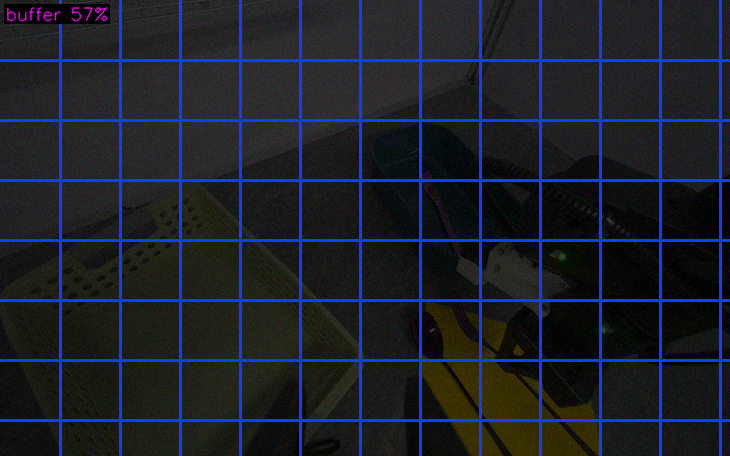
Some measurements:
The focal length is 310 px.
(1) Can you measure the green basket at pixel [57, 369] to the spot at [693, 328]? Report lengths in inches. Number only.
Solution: 19.6
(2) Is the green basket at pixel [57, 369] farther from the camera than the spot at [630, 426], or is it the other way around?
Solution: spot at [630, 426]
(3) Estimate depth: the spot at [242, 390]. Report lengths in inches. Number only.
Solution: 13.0
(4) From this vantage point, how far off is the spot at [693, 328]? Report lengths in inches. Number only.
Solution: 7.7
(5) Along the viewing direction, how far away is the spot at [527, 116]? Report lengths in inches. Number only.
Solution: 29.6
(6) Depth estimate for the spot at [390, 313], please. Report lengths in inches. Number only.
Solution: 16.0
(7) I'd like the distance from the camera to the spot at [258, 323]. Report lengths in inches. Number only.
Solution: 14.6
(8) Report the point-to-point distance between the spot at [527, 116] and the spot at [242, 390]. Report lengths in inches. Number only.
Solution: 30.9
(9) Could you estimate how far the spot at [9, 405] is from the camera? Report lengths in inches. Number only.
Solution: 11.7
